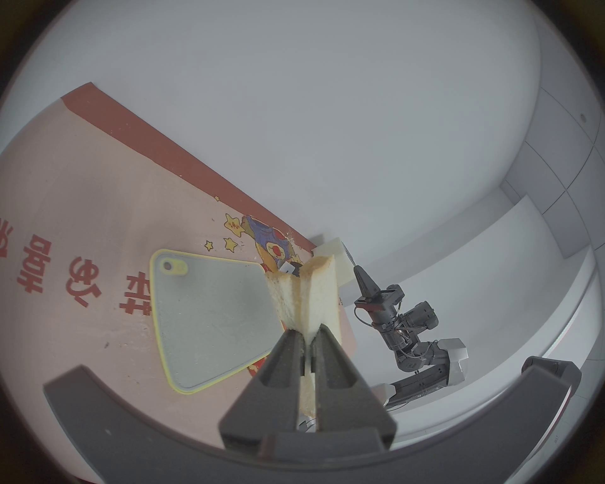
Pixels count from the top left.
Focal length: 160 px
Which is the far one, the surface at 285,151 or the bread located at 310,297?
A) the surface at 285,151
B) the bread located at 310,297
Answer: A)
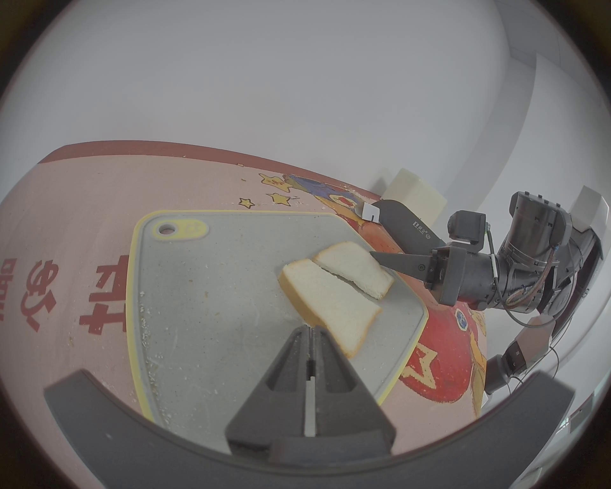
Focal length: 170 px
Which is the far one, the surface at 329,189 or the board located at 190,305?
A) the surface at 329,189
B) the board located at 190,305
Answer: A)
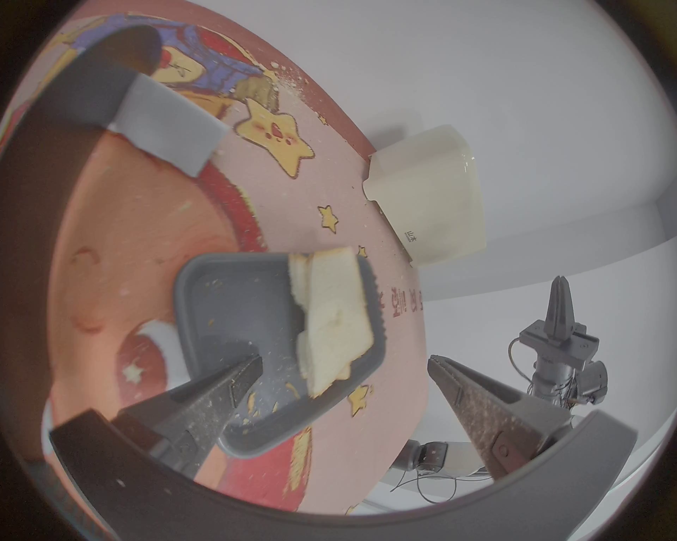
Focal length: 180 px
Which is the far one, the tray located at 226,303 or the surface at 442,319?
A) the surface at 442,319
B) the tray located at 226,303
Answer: A)
